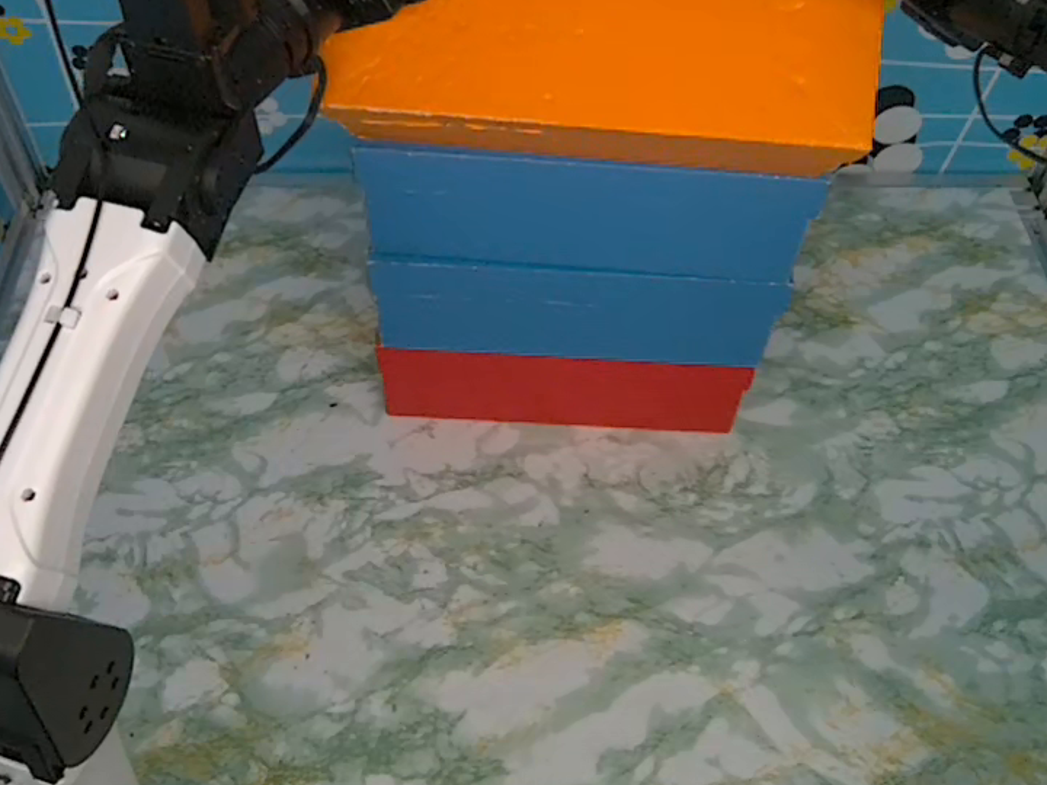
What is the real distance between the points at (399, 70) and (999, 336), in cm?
75.3
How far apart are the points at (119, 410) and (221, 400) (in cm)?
56.4
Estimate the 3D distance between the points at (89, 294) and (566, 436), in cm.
61.1
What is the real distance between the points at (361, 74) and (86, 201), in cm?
21.0
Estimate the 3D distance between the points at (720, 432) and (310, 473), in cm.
38.8
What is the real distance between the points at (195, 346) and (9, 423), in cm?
64.2
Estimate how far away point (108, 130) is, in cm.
51.2
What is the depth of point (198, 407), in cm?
104.6
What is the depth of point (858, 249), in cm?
116.7
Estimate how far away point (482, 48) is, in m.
0.66
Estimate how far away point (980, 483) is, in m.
0.98
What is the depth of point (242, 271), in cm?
115.6
